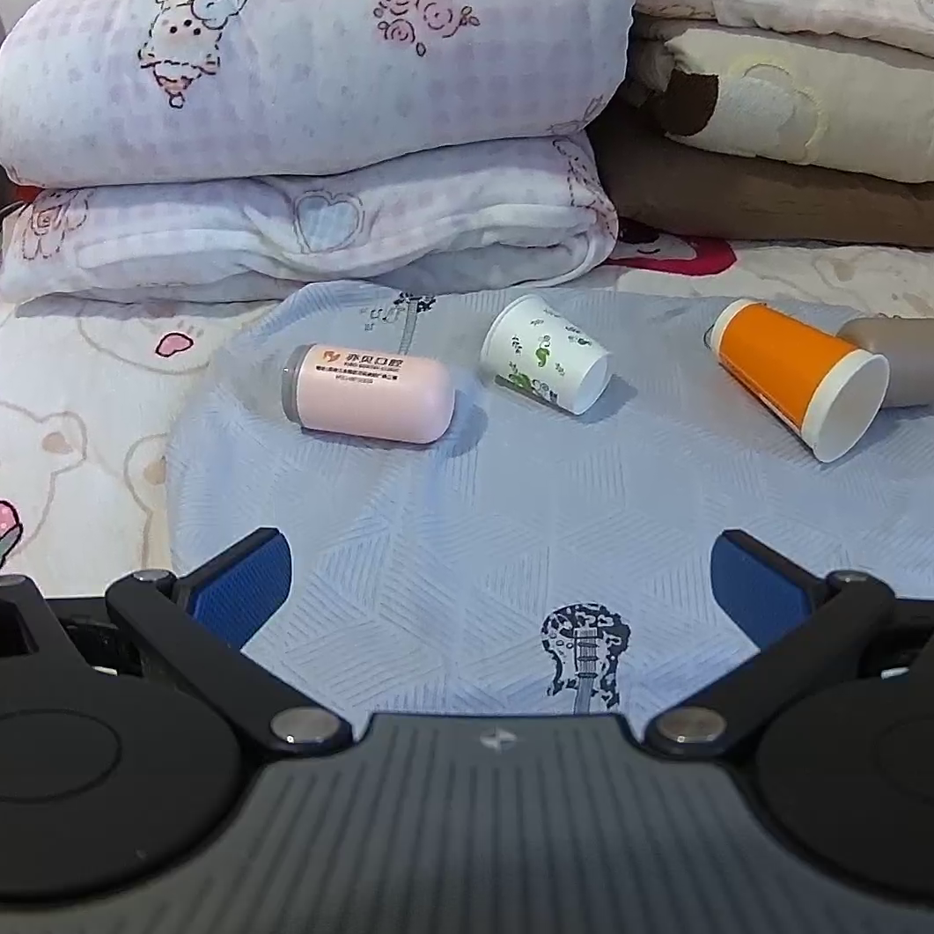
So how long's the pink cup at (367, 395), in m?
0.13 metres end to end.
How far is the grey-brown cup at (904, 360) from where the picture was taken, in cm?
Close to 46 centimetres.
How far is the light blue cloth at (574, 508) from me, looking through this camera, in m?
Around 0.43 metres.
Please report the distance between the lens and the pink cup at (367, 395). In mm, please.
Around 445 millimetres.
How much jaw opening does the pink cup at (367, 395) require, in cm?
6 centimetres
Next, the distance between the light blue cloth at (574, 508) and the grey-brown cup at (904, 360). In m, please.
Roughly 0.30 metres.
